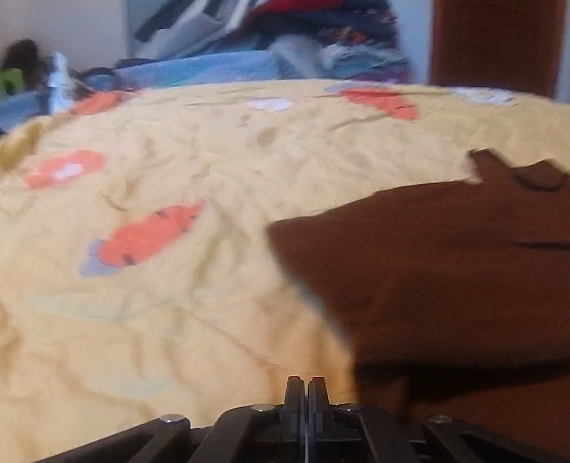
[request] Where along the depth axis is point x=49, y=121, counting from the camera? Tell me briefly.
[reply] Somewhere near 519 mm.
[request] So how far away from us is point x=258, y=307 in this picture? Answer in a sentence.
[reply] That's 210 mm.
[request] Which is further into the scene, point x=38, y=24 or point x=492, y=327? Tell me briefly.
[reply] Looks like point x=38, y=24.
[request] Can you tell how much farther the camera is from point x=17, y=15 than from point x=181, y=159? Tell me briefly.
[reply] About 1725 mm.
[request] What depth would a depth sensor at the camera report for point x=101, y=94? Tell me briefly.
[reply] Close to 653 mm.
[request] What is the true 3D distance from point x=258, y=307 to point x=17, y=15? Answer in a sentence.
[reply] They're about 3047 mm apart.
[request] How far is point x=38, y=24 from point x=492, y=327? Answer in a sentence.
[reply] They're about 3025 mm apart.
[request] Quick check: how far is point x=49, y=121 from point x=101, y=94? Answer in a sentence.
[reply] I get 157 mm.
